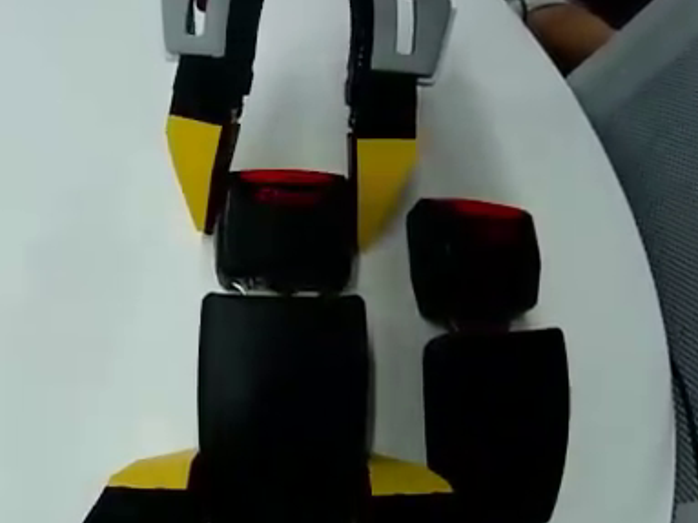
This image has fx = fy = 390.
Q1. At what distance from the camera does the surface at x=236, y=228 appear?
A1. Around 13.9 cm.

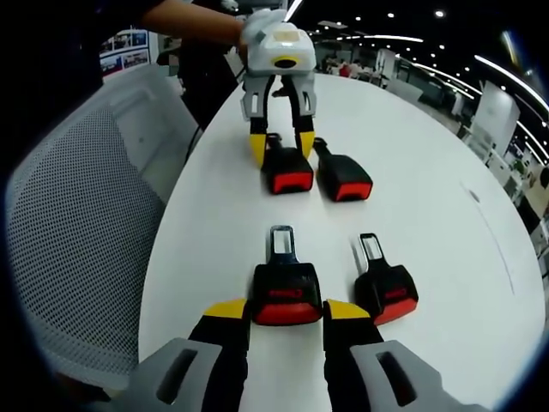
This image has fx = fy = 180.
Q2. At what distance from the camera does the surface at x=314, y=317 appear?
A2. Around 11.1 cm.

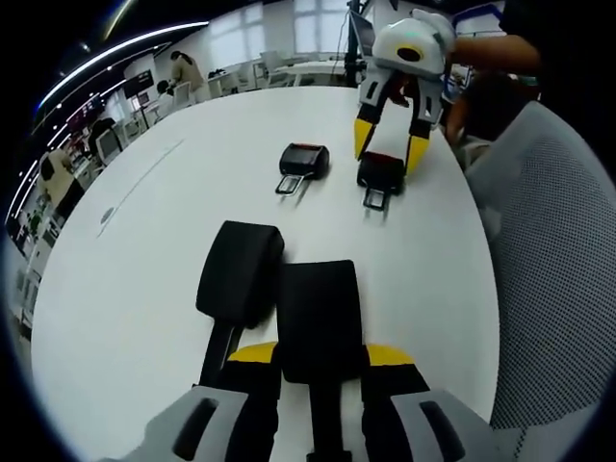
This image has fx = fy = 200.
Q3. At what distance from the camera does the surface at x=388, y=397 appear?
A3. Around 5.4 cm.

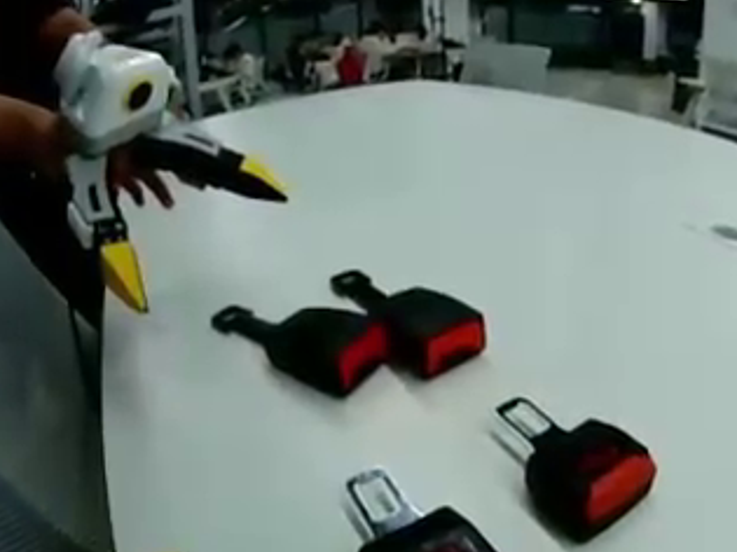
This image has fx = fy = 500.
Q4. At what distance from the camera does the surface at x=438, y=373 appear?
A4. Around 30.4 cm.

